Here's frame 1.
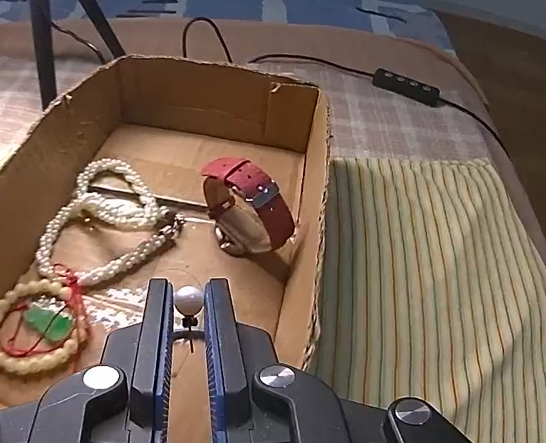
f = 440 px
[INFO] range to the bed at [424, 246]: 285 millimetres
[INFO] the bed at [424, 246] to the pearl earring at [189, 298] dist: 207 millimetres
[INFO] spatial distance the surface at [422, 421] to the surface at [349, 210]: 237 millimetres
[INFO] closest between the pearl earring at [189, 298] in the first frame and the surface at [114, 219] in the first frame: the pearl earring at [189, 298] in the first frame
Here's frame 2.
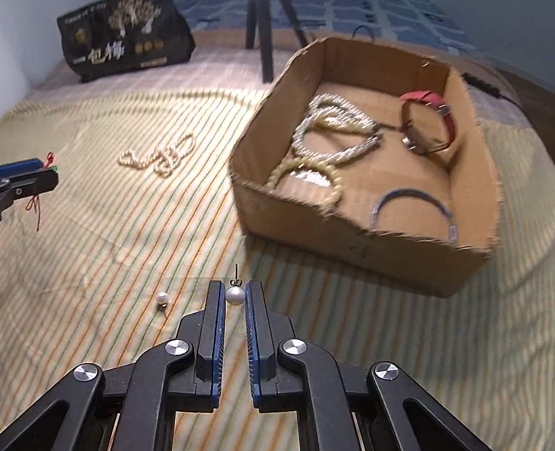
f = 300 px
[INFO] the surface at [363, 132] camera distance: 275 millimetres
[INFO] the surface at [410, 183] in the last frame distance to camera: 239 millimetres
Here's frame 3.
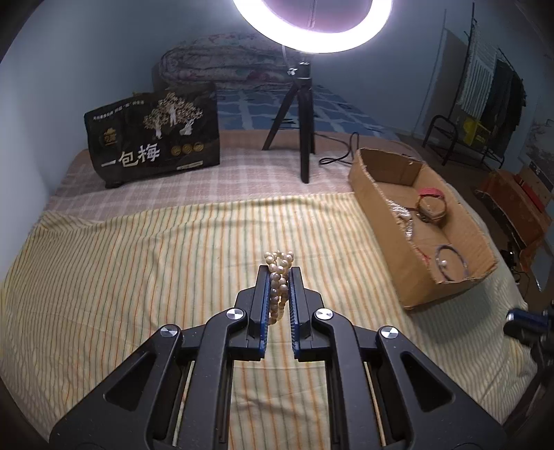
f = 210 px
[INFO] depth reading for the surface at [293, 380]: 146 millimetres
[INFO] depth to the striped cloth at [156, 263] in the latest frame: 211 millimetres
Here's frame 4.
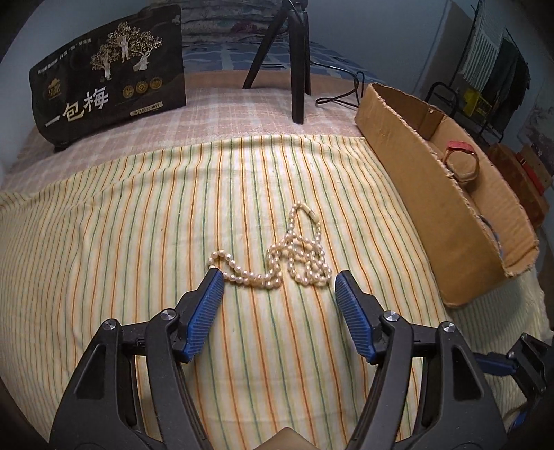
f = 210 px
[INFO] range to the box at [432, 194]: 131 millimetres
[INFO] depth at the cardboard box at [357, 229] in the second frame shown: 147 millimetres
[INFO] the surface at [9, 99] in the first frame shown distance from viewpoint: 360 millimetres
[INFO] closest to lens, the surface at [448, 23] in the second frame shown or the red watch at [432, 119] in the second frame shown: the red watch at [432, 119] in the second frame shown
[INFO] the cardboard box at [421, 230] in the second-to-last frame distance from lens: 287 millimetres
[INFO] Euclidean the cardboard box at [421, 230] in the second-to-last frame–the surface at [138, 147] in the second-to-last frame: 479 millimetres
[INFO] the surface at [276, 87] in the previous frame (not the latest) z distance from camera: 941 millimetres
